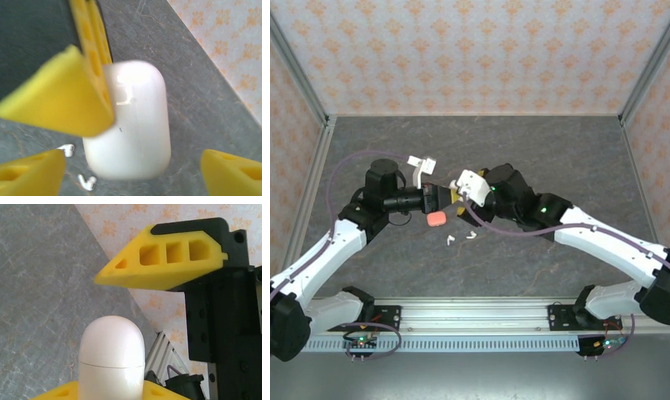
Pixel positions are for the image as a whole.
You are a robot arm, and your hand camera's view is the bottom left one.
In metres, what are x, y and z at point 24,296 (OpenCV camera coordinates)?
(-0.186, -0.010, 0.383)

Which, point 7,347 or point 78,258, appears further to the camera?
point 78,258

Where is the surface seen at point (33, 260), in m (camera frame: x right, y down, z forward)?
(-0.195, -0.083, 0.442)

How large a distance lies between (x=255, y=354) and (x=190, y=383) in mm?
355

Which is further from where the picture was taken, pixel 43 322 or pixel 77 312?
pixel 77 312

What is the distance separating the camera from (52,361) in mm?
371

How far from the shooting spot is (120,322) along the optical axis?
7.2 centimetres

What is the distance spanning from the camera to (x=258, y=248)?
0.65 metres

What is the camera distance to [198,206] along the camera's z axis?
65.3 cm

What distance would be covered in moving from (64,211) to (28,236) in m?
0.21

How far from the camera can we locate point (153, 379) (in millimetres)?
599

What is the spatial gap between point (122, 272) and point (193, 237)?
1.59 inches

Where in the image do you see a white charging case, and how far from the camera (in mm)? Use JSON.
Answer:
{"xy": [111, 379], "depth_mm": 63}

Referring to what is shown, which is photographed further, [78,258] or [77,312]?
[78,258]

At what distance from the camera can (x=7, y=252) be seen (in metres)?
0.40

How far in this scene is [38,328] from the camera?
37.8 centimetres

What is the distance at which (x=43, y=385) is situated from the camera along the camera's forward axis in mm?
336

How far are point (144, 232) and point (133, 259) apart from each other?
0.051 ft
